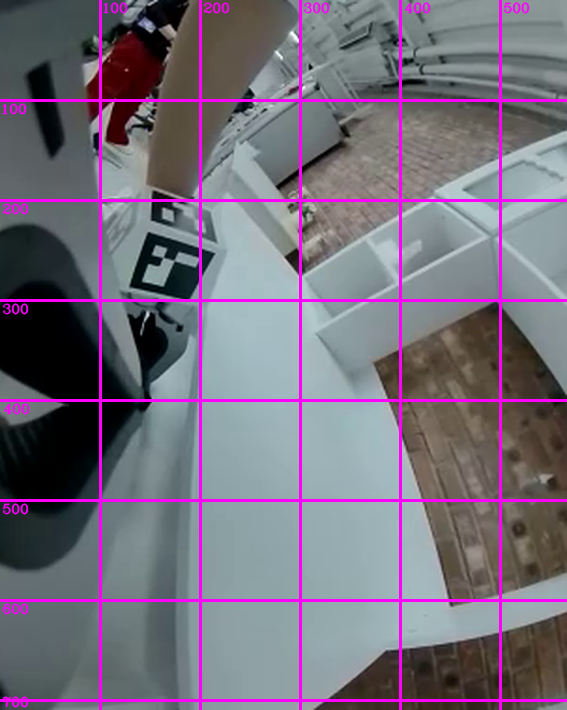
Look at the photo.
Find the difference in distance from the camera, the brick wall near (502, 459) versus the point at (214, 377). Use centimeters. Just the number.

25.7

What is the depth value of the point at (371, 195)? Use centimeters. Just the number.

167.2

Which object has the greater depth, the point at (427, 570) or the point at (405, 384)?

point at (405, 384)

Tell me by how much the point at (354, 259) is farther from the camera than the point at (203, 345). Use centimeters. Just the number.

59.1

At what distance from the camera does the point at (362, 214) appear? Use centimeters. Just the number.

160.9

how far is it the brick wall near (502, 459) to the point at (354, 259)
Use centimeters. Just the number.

75.7

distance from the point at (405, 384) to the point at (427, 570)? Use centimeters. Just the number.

56.5

